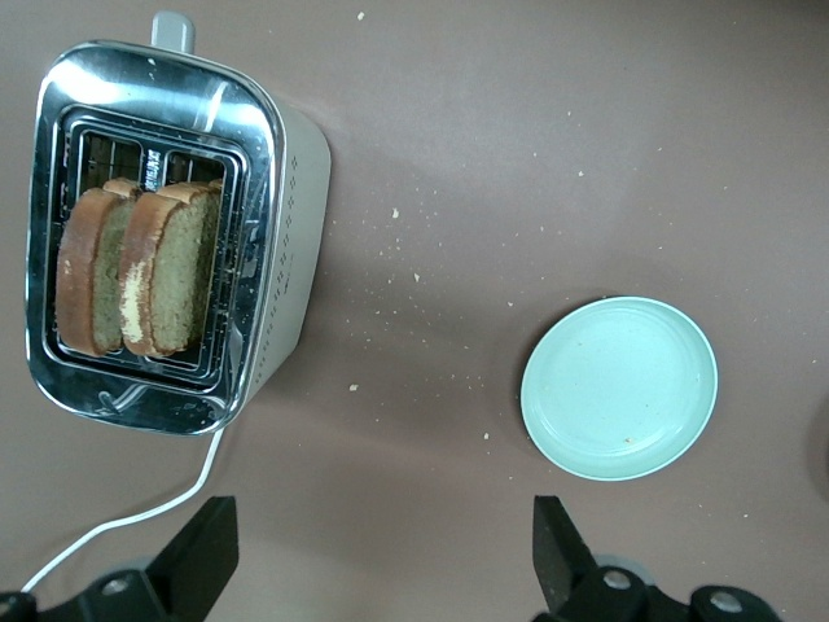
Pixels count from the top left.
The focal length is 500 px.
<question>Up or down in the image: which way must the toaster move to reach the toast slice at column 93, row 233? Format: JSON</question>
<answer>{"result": "down"}</answer>
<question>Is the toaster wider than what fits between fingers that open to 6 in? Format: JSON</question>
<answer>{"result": true}</answer>
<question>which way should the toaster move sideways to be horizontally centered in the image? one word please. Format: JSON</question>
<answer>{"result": "right"}</answer>
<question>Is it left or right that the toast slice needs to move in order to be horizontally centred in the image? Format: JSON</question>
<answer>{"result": "right"}</answer>
